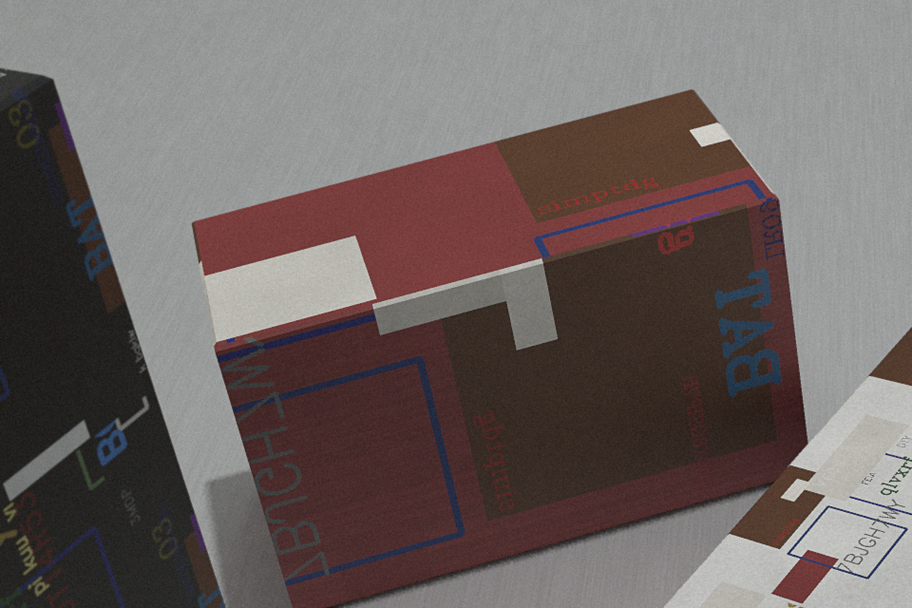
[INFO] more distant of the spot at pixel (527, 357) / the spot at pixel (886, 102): The spot at pixel (886, 102).
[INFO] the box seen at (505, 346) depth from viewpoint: 0.429 meters.
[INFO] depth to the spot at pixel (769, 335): 0.441 meters.
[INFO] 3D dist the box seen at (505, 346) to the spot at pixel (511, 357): 0.003 meters.
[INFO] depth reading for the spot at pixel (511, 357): 0.430 meters.
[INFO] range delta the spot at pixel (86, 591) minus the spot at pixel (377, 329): -0.167 meters.
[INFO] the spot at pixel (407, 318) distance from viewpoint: 0.420 meters.
